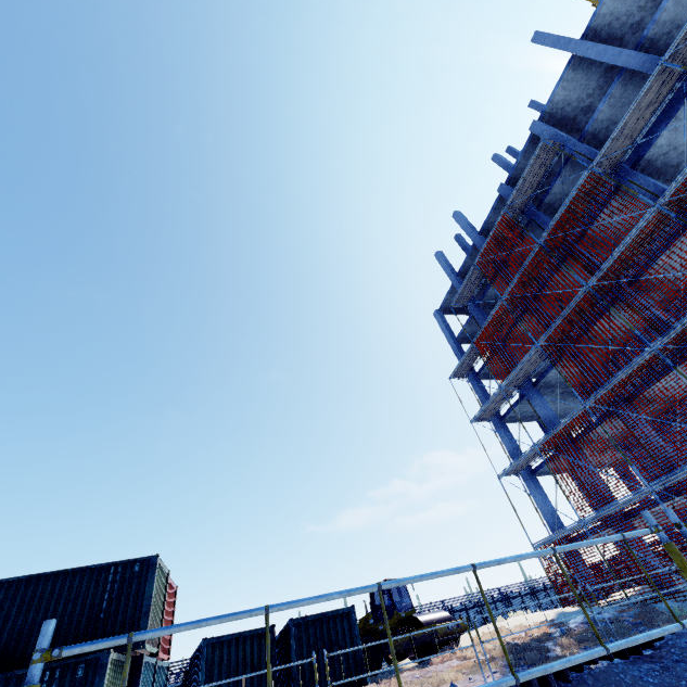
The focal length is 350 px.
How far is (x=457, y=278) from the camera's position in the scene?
30082mm

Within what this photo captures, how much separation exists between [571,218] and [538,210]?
13.3 ft

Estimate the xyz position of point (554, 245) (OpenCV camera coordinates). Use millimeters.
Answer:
(11163, -5184, 18280)

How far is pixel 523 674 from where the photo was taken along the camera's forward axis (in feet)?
5.94

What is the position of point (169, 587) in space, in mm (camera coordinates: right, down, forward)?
(-7512, 10577, 15167)

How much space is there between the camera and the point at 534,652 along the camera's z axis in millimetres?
9782

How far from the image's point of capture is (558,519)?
2061 centimetres

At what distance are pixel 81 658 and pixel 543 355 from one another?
75.5 ft

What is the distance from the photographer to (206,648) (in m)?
11.7

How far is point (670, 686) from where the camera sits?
26.0 feet

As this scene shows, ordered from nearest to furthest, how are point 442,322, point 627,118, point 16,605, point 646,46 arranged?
point 16,605
point 627,118
point 646,46
point 442,322

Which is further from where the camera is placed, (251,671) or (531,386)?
(531,386)

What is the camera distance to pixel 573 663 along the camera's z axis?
1.89m

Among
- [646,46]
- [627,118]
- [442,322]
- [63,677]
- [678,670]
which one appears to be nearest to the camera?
[678,670]

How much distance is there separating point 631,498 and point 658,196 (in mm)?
12993

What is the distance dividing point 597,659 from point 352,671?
24.6 feet

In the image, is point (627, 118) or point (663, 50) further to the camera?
point (663, 50)

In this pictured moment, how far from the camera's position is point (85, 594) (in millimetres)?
11582

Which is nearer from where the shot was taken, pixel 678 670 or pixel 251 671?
pixel 678 670

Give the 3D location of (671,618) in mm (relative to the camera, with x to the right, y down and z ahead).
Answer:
(10270, 8582, 10854)

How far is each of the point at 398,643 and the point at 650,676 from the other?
953cm

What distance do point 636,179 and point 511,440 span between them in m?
16.5

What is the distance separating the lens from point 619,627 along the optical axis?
1140 centimetres
